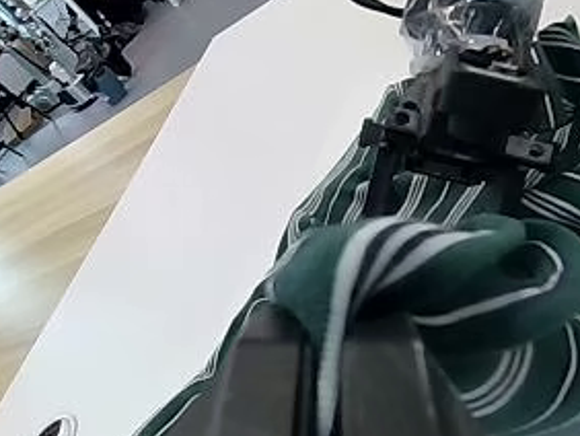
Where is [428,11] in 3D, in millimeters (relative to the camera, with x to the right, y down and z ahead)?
(61, -90, 273)

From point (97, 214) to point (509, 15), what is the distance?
1.855ft

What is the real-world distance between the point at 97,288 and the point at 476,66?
1.351ft

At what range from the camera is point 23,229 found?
85.9 centimetres

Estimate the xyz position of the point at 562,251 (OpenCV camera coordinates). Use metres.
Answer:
(0.046, 0.006, 0.104)

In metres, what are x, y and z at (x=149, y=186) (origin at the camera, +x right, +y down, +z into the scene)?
(-0.144, -0.032, 0.642)

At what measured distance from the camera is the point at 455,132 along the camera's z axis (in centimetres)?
23.3

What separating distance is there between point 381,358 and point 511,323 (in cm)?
3.1

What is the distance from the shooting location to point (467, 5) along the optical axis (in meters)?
0.257

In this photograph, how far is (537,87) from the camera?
23.2 centimetres

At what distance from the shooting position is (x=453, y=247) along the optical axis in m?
0.090

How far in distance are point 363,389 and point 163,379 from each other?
1.141 feet

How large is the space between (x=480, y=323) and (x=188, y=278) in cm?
38.8

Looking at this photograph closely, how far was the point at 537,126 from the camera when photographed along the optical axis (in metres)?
0.235

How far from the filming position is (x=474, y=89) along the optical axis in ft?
0.759

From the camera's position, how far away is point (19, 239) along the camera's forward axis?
834 millimetres

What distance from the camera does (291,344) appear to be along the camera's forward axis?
75 mm

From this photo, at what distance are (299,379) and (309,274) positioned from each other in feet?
0.057
